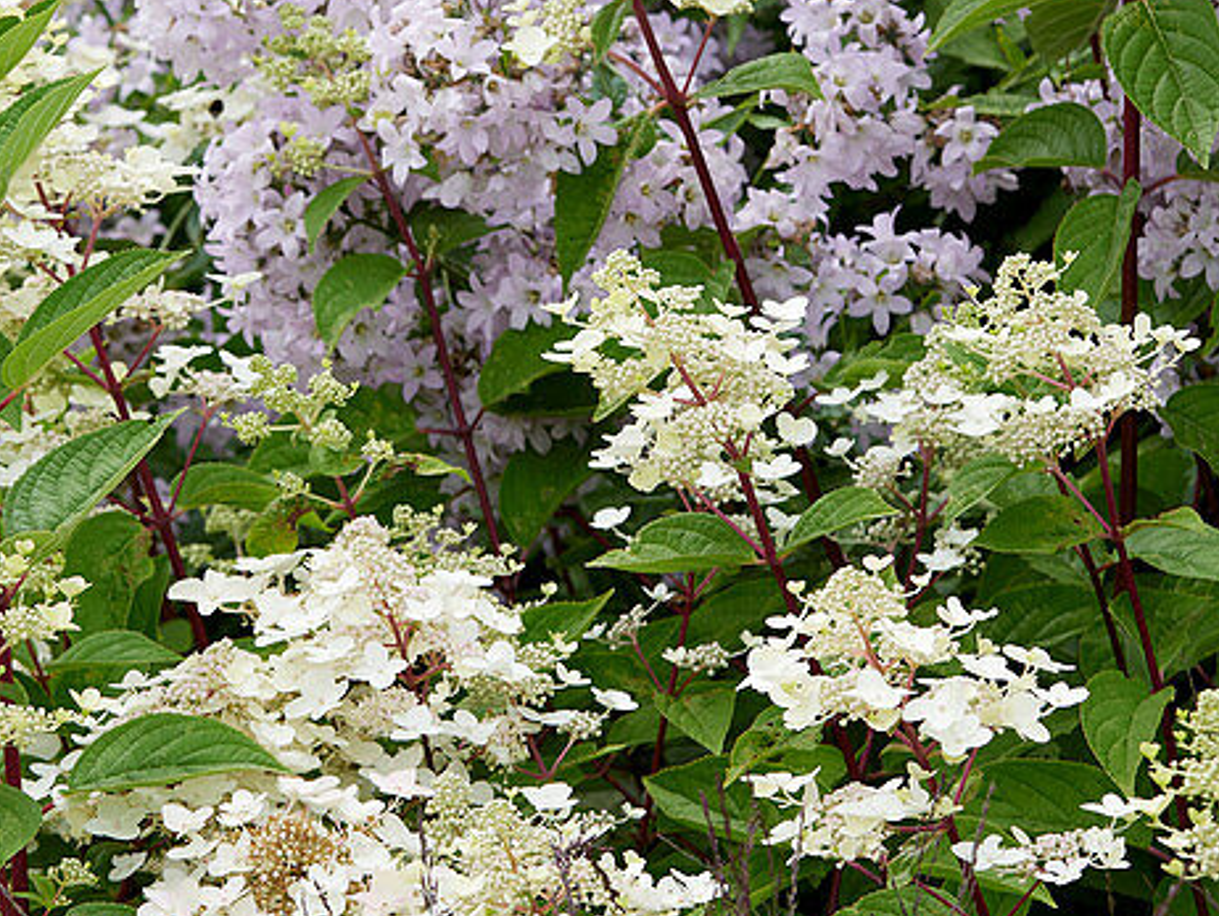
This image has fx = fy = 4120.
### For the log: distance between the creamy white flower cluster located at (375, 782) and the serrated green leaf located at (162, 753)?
~15 cm.

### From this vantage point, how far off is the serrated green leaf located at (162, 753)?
~184 cm.

